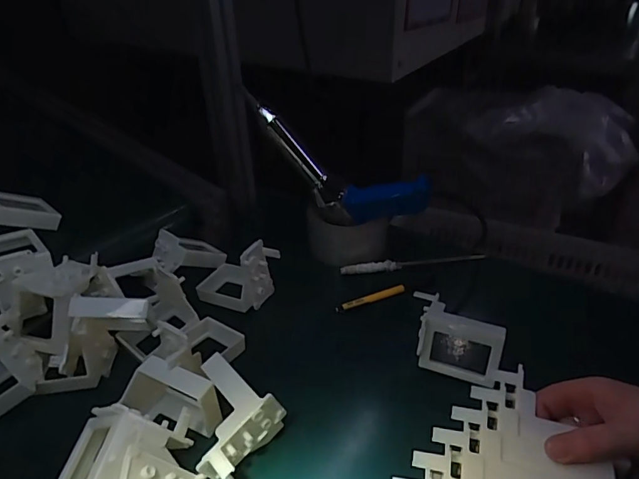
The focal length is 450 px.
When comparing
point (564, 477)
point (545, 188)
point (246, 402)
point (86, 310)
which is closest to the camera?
point (564, 477)

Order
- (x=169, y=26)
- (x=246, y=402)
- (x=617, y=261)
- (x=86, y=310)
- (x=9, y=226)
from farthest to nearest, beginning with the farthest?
(x=617, y=261), (x=169, y=26), (x=9, y=226), (x=86, y=310), (x=246, y=402)

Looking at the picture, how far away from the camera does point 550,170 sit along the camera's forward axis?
132.5cm

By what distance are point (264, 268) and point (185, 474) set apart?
0.237 m

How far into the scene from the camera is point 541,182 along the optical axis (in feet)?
4.329

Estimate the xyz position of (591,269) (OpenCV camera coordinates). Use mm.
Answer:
(525, 59, 879)

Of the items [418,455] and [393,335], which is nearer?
[418,455]

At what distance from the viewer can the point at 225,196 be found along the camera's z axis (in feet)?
2.052

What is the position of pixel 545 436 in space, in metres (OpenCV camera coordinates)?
(0.162, 0.142, 0.328)

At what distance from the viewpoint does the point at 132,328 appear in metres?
0.486

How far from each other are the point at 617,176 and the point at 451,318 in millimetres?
1260

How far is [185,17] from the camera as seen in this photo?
564 mm

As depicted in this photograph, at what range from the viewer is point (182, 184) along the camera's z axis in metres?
0.644

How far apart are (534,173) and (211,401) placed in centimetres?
122.1

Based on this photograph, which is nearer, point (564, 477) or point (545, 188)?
point (564, 477)

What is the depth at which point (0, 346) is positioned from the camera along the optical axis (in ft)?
1.371

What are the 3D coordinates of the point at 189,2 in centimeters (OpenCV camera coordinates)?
(-15.8, -28.9, 55.5)

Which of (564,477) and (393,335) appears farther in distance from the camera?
(393,335)

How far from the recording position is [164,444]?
0.359 m

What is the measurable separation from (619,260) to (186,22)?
2.803 feet

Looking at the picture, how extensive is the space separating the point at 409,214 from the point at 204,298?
0.274m

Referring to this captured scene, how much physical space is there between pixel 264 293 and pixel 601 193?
50.72 inches

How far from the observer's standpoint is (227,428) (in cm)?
36.0
